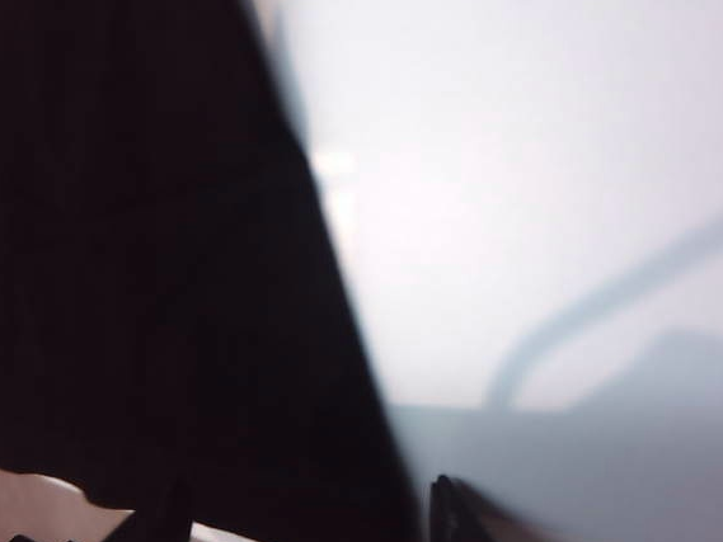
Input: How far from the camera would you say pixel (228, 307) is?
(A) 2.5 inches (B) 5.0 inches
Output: B
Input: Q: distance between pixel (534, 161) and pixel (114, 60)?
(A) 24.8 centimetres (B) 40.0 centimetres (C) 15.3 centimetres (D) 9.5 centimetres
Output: D
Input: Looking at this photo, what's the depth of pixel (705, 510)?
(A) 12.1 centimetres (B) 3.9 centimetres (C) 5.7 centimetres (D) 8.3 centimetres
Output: D
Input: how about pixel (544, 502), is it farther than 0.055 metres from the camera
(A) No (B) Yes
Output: B
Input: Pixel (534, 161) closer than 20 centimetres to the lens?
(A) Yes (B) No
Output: A
